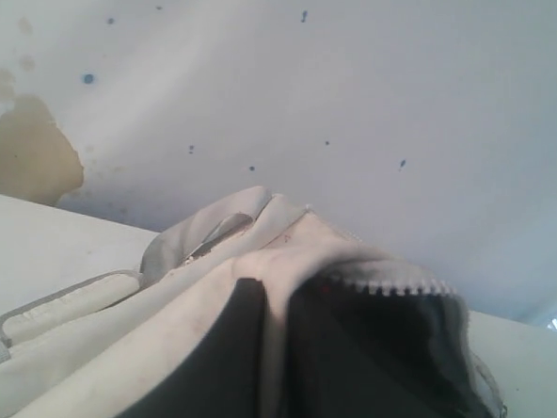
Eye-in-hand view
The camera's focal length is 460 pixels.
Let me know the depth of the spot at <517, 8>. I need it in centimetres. 42.6
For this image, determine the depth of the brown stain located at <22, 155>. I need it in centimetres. 49.6
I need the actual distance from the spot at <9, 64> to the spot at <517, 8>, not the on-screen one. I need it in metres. 0.476
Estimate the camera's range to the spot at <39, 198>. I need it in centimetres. 53.4
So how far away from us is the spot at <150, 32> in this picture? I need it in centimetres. 41.7
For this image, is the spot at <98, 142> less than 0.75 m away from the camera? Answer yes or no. Yes
